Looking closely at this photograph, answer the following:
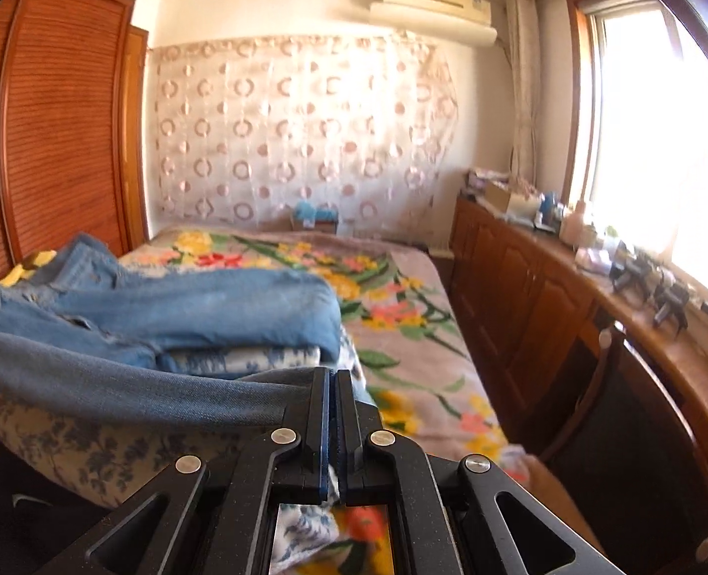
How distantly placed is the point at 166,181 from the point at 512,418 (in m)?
2.77

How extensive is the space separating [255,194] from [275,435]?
2.26 meters

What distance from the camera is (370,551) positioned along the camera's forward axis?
33.5 cm

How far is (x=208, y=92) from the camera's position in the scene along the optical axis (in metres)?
1.71

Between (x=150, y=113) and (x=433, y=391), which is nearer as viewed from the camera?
(x=433, y=391)

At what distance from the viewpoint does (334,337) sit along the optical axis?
1.431ft

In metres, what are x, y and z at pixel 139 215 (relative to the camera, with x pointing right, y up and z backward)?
(-1.738, 0.609, -2.013)

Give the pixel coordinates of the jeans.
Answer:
(139,390)

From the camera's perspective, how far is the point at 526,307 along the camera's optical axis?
125.1cm

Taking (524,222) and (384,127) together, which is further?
(384,127)

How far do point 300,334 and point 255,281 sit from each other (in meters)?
0.17

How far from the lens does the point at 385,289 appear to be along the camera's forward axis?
1167 mm

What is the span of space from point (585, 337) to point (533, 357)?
1.085ft

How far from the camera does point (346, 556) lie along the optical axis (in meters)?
0.33

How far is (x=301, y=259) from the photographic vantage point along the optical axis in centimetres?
133.0

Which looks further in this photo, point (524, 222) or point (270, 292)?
point (524, 222)

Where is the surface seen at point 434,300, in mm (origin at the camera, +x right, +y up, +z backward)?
(304, -48, -1130)

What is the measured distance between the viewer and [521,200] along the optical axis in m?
1.47

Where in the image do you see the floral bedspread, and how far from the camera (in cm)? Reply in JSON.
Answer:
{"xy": [412, 315], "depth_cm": 101.3}
